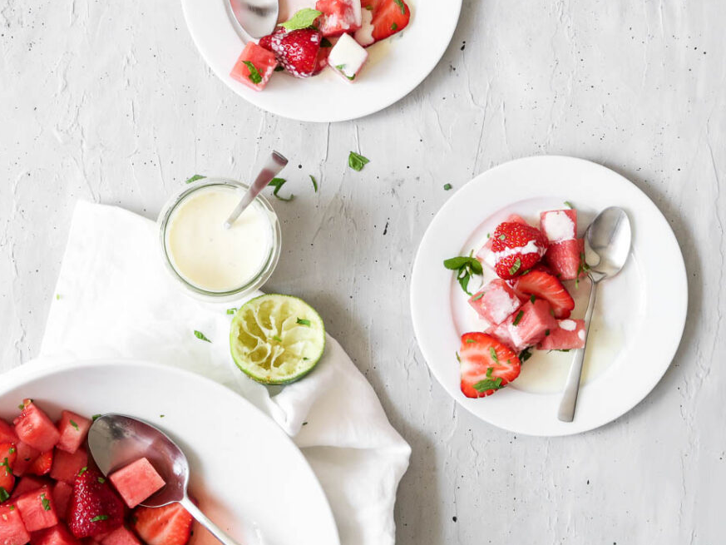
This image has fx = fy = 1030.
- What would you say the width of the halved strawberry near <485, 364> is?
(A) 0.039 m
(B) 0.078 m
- A
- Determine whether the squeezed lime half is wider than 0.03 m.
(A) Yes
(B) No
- A
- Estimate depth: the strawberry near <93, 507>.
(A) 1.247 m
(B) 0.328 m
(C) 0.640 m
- C
